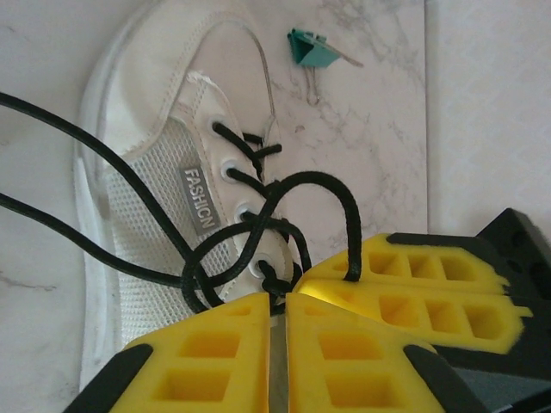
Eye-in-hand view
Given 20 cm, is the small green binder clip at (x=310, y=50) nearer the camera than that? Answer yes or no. no
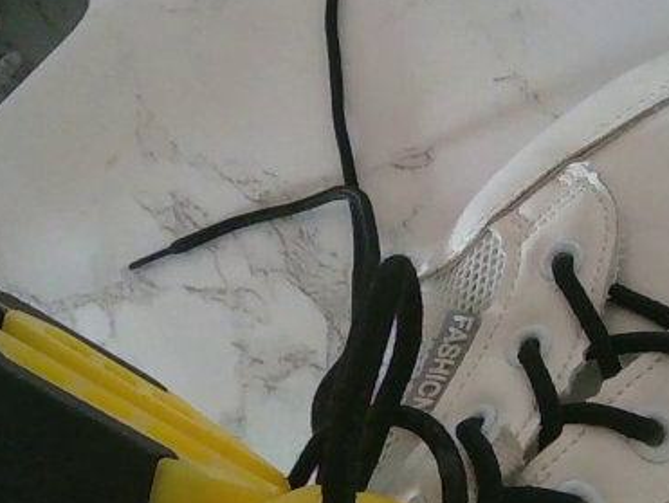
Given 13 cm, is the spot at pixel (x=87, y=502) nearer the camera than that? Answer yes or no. yes
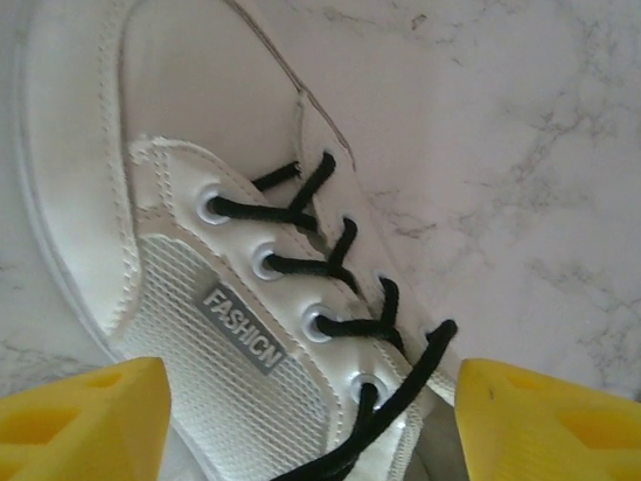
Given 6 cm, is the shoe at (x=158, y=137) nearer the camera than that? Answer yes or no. no
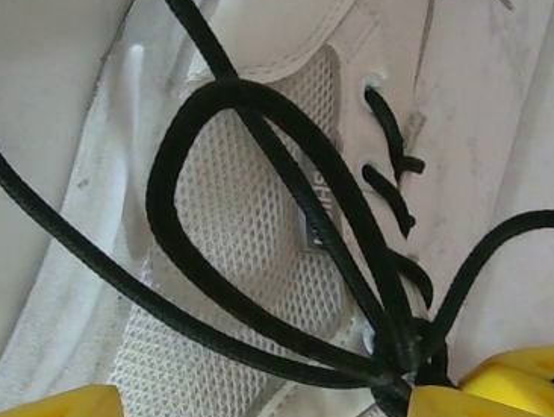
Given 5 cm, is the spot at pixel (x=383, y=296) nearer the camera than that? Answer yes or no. no
